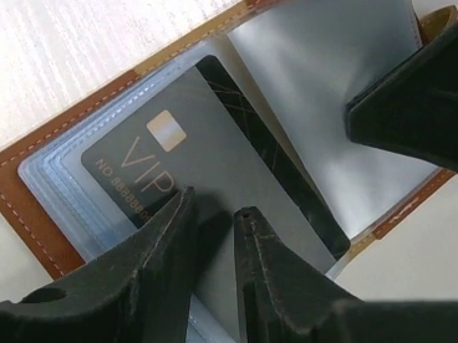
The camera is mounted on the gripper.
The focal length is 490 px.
After the wrist spins the camera 360 degrees about its viewing axis, where does the wallet appear, right or left?
Right.
Sliding the camera sideways to get the wallet out of the shot quickest, which way should it move, right or left?
Left.
